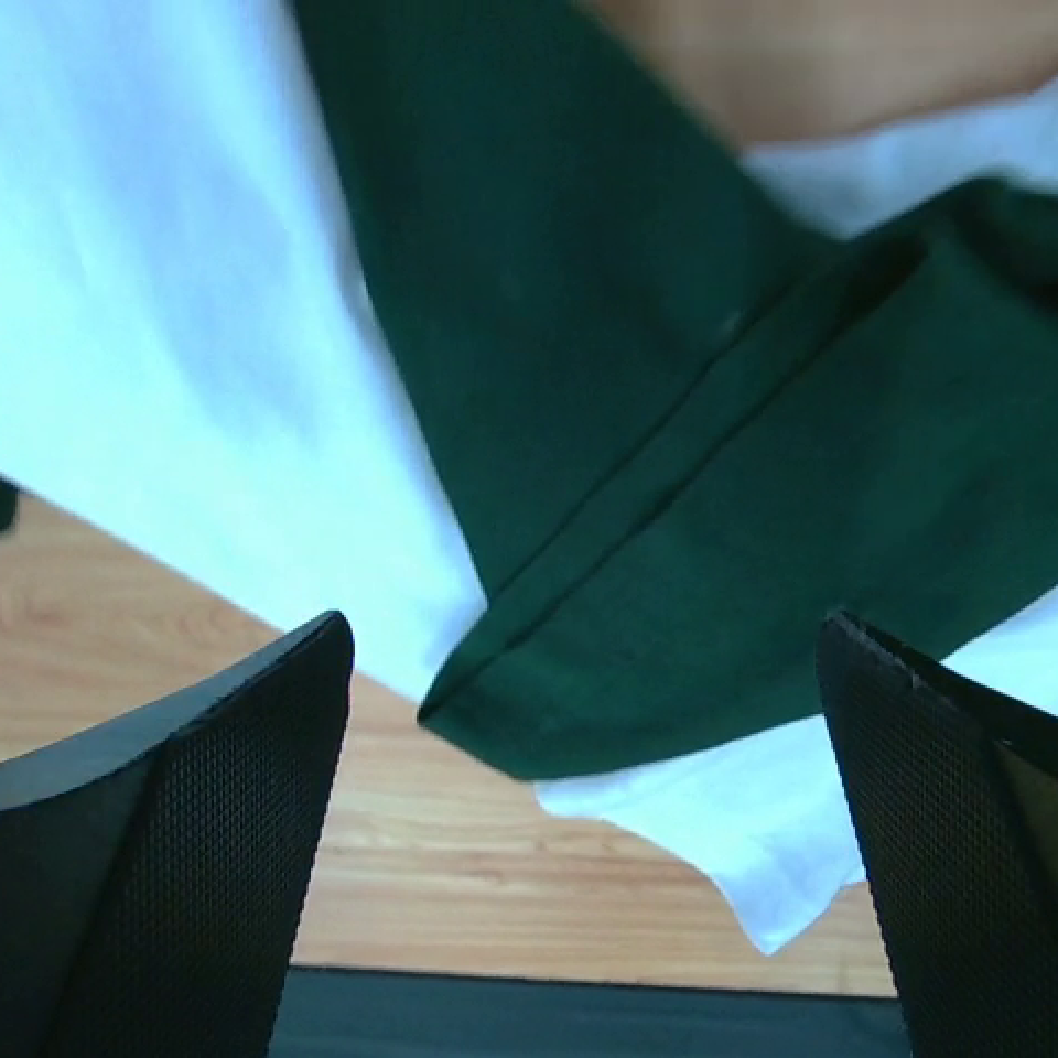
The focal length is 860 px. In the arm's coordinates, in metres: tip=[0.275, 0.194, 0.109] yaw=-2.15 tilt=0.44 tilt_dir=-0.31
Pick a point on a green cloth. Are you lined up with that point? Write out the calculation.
Green cloth: pixel (717, 424)
Spot straight below the gripper: (615, 520)
Error right in the image ~ 0.022 m
Error up in the image ~ 0.024 m
Image right, in the arm's axes = (cos(yaw), sin(yaw)) = (cos(-2.15), sin(-2.15)) = (-0.547, -0.837)
Image up, in the arm's axes = (-sin(yaw), cos(yaw)) = (0.837, -0.547)
Move = error right * image right + error up * image up = 0.022 * (-0.547, -0.837) + 0.024 * (0.837, -0.547) = (0.008, -0.032) m
Goal = tip + move = (0.275, 0.194) + (0.008, -0.032) = (0.283, 0.162) m
Length of the move = sqrt(0.008**2 + (-0.032)**2) = 0.033 m
Lined up (within 0.02 m)? 0.033 >= 0.02, so no
